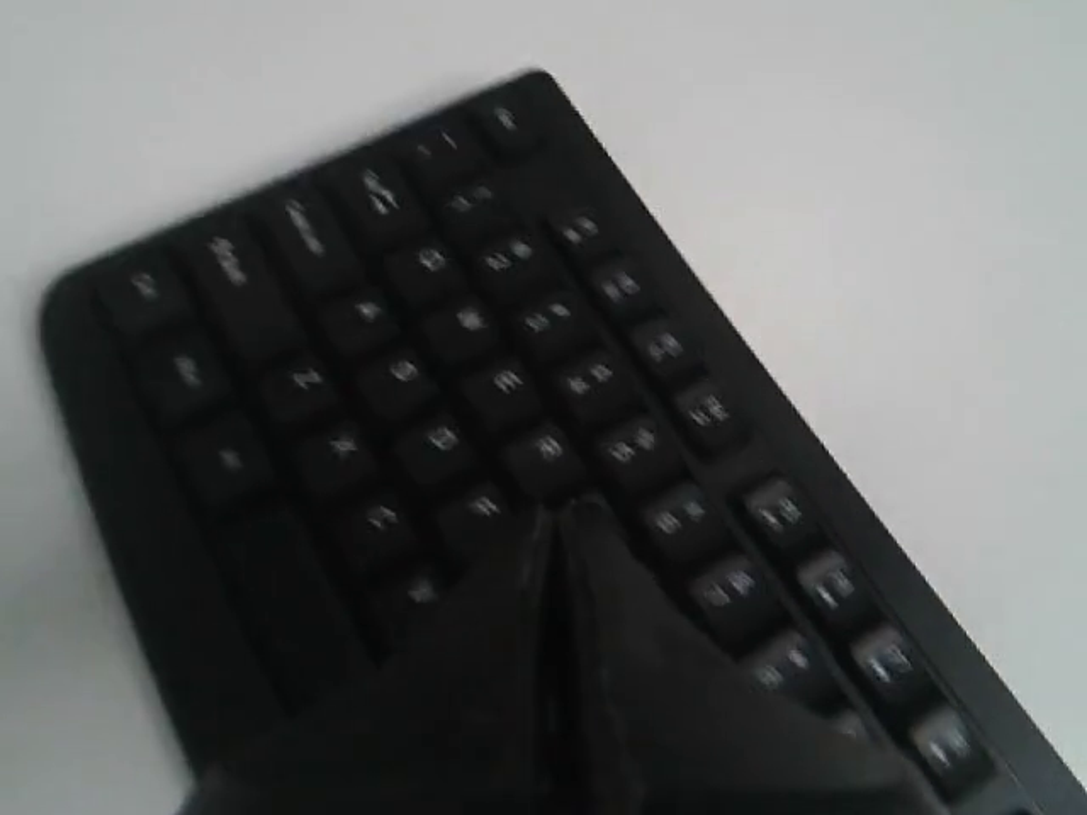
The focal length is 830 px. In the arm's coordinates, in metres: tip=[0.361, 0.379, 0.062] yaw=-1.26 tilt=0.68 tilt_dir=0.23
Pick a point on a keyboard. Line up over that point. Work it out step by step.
Keyboard: at (444, 331)
Spot straight below the gripper: (521, 627)
Offset right in the image ≈ -0.019 m
Offset up in the image ≈ 0.064 m
Image right, in the arm's axes = (cos(yaw), sin(yaw)) = (cos(-1.26), sin(-1.26)) = (0.306, -0.952)
Image up, in the arm's axes = (-sin(yaw), cos(yaw)) = (0.952, 0.306)
Move = offset right · image right + offset up · image up = -0.019 · (0.306, -0.952) + 0.064 · (0.952, 0.306) = (0.055, 0.038) m
New position = tip + move = (0.361, 0.379) + (0.055, 0.038) = (0.416, 0.417) m
Distance to move = √(0.055² + 0.038²) = 0.067 m
Lined up before the move (within 0.02 m)? 0.067 ≥ 0.02, so no
